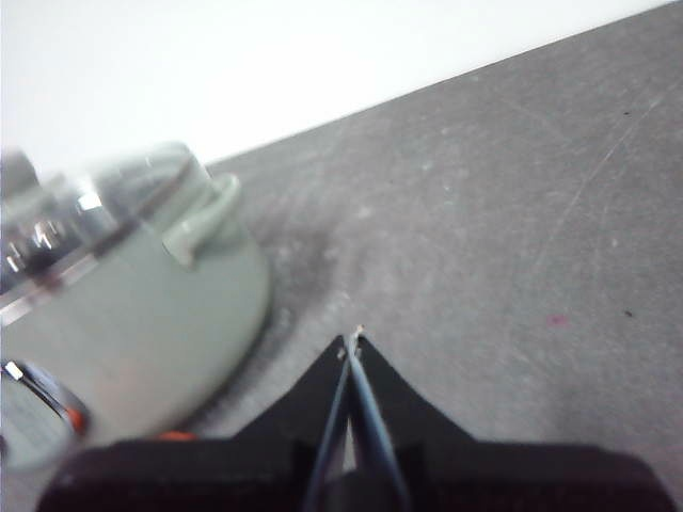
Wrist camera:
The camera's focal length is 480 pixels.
does the spot at (148, 74) sit further than 20 inches away from the lens
Answer yes or no.
yes
depth check: the spot at (298, 50) beyond the spot at (93, 245)? Answer yes or no.
yes
Please compute the straight-line distance between the spot at (148, 74) and the spot at (4, 337). In inches, please.
25.9 inches
How far is the spot at (137, 388) from me, looking through this camera in inches?
11.2 inches
What depth would a depth sensor at the camera report for the spot at (99, 238) in inches?
10.6 inches
Depth of the spot at (201, 356) from the viewer in inches?
12.2 inches
